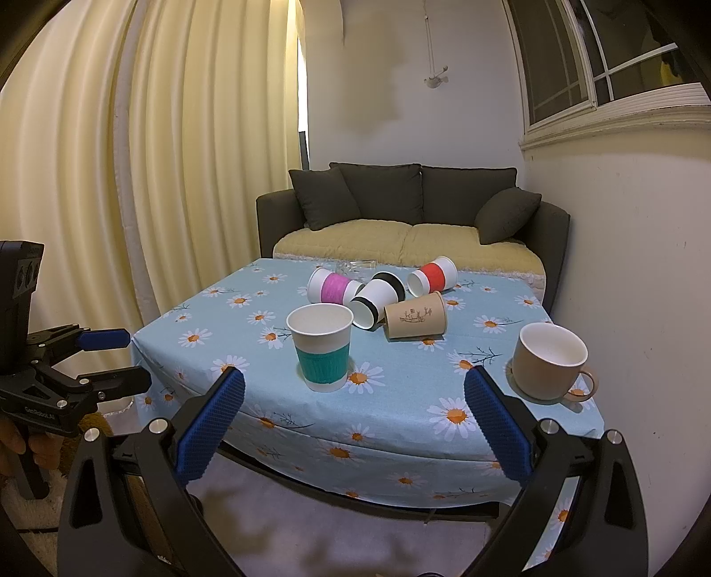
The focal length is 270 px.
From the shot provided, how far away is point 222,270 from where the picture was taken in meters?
1.218

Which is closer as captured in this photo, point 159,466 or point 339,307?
point 159,466

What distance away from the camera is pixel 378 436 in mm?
276

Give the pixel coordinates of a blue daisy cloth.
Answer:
[470, 417]

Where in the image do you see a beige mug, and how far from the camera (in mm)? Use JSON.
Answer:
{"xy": [549, 362], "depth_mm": 235}

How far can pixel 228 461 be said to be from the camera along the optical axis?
594mm

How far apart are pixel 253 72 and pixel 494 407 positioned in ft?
5.649

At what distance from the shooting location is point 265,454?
0.400m

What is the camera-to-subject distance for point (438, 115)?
4.302 ft

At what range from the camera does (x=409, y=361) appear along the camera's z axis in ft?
1.205

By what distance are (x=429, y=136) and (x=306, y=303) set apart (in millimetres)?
1393

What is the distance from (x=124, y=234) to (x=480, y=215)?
1475 millimetres

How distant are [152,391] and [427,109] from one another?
1809 mm

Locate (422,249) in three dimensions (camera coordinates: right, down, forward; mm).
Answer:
(271, -174, 1022)

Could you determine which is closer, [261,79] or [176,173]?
[176,173]

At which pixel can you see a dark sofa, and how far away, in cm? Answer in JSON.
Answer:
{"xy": [413, 213], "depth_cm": 143.7}

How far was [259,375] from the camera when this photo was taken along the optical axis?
0.346 metres

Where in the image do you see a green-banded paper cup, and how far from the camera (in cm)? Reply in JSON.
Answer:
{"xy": [322, 346], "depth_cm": 28.1}

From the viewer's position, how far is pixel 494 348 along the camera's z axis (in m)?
0.375

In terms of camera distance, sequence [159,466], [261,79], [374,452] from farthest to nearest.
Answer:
[261,79] → [374,452] → [159,466]

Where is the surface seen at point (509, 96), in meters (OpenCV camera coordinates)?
(0.932, -1.180, 1.095)
